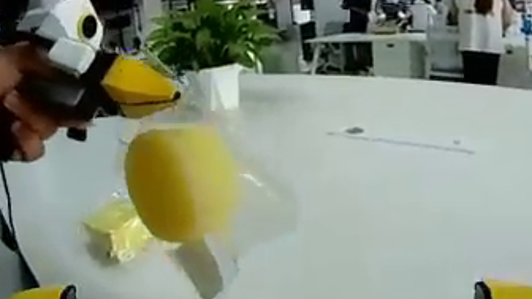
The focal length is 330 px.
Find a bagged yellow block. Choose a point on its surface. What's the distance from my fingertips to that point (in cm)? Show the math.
Where the fingertips would meet: pixel (304, 278), depth ≈ 12.8 cm
Bagged yellow block: pixel (182, 184), depth ≈ 17.4 cm
Ahead = object depth - fingertip depth = 17.4 - 12.8 = 4.6 cm
Right of the fingertips ≈ -6.2 cm
Down from the fingertips ≈ -3.3 cm
Straight-line distance = √(ahead² + right² + down²) = √(4.6² + (-6.2)² + (-3.3)²) = 8.4 cm
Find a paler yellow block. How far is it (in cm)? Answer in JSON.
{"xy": [119, 228], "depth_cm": 34.2}
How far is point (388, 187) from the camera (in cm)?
44.5
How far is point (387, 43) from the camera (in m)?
3.072
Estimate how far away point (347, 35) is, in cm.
362.6
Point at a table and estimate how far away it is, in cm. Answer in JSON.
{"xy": [433, 244], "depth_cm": 32.0}
